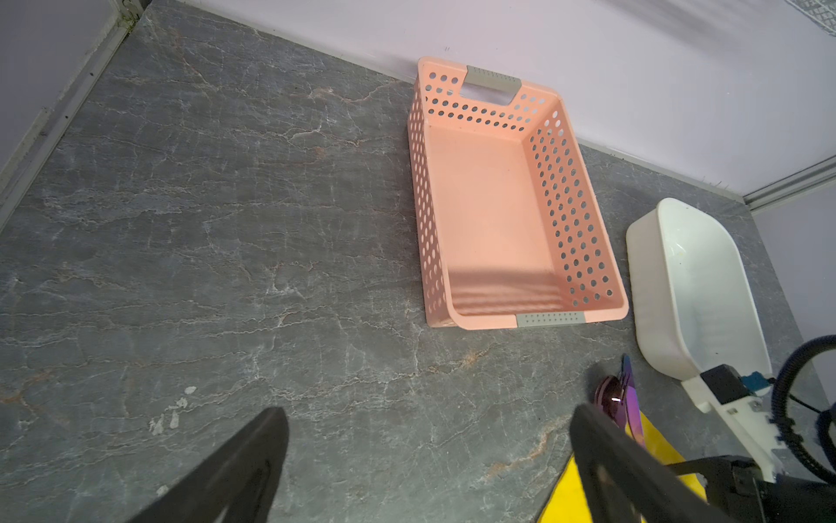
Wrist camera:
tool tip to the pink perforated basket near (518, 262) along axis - 27.8 cm
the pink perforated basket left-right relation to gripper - Right
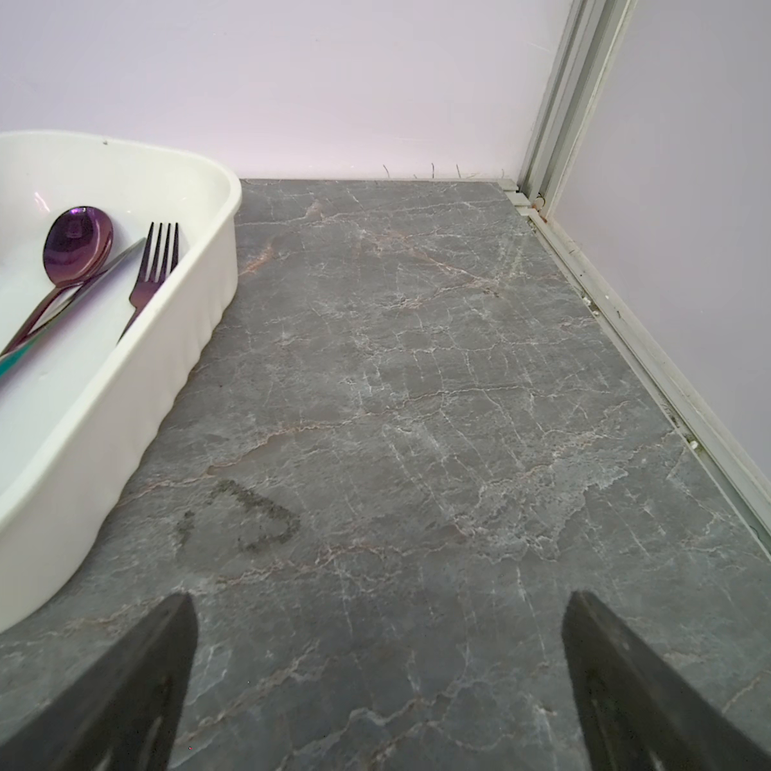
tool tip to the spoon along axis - 21.0 cm
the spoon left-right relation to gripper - Left
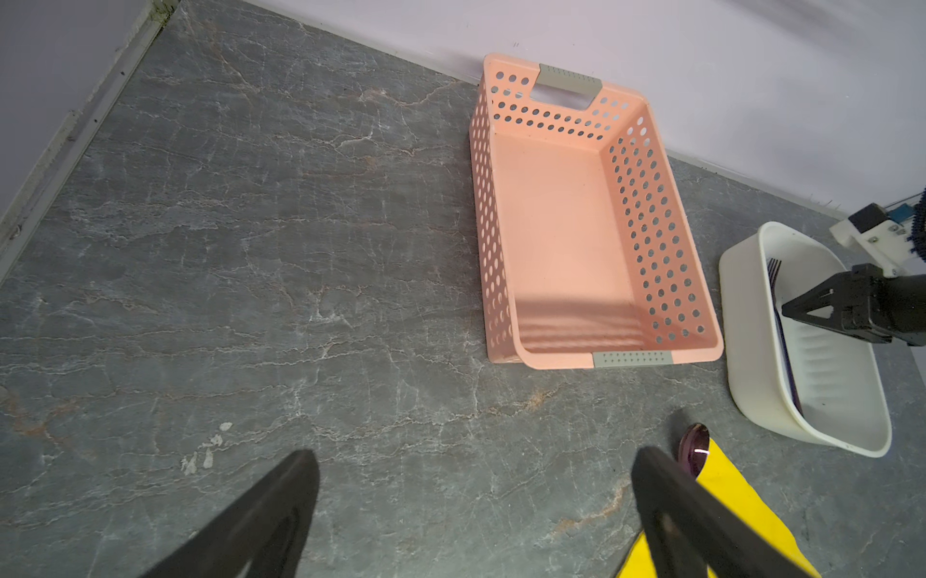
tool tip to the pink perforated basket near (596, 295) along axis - 26.3 cm
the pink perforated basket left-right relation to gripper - Right
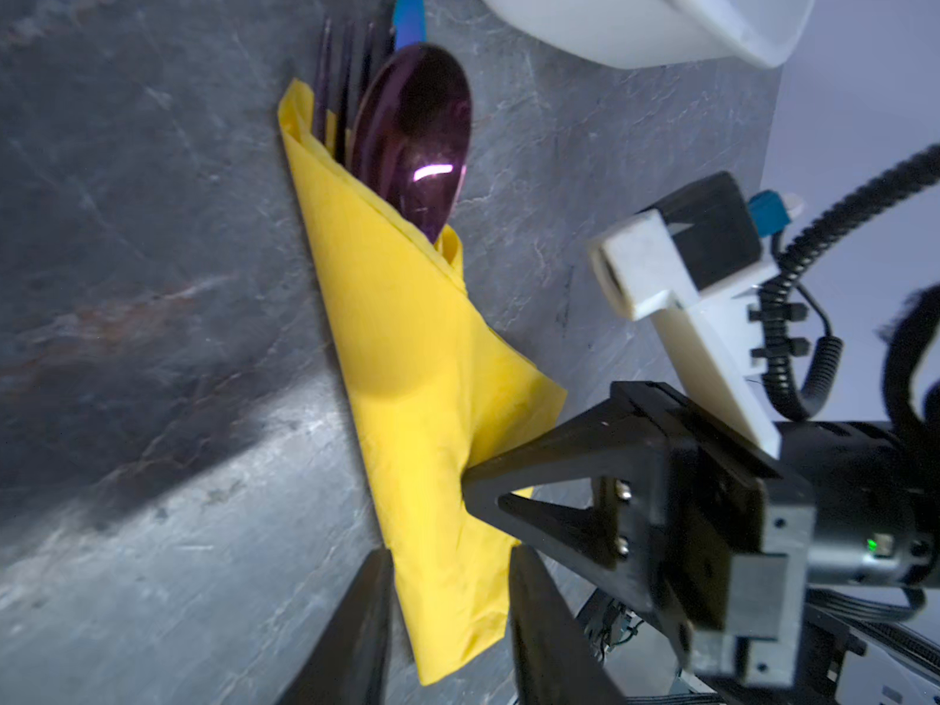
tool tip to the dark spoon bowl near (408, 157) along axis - 4.9 cm
